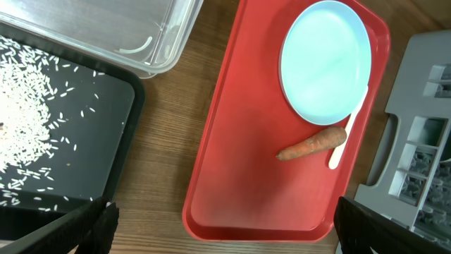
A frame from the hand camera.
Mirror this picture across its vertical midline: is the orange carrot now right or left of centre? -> Left
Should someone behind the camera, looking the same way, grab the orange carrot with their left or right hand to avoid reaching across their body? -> Right
